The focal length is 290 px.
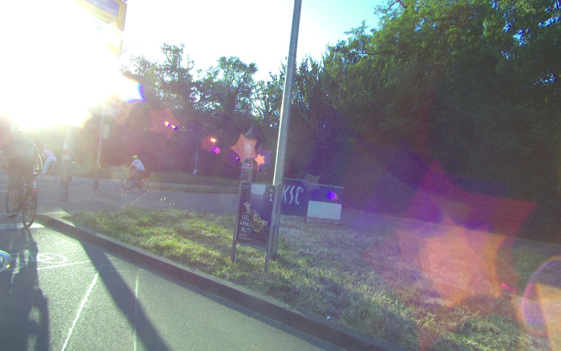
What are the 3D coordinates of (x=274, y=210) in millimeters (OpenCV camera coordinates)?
(-96, 354, 3892)

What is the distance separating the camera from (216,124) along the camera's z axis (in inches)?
2051

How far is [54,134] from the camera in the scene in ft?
111

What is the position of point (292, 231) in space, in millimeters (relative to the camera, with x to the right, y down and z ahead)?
(272, 1193, 7414)

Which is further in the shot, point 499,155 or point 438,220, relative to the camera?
point 438,220

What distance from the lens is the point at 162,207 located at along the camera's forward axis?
9.67m

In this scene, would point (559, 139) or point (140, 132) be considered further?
point (140, 132)

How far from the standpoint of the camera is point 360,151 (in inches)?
650

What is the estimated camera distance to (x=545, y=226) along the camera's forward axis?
11559mm

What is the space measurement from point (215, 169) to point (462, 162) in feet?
148

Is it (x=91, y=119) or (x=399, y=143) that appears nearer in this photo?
(x=399, y=143)

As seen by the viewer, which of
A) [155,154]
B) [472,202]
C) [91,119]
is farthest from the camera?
[155,154]

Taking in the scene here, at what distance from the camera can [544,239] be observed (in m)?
11.7

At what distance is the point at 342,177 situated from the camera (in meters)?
16.4

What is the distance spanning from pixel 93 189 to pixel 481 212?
1759cm

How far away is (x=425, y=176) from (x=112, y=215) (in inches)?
527

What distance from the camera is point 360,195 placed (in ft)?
50.8

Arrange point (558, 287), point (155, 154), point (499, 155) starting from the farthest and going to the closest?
point (155, 154)
point (499, 155)
point (558, 287)

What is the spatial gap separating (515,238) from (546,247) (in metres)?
1.56

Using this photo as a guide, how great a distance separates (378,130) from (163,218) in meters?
11.4

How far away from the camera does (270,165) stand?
6438 centimetres

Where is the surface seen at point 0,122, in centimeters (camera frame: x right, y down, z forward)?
(-3127, -653, 3208)

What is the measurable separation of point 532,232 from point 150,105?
145 ft
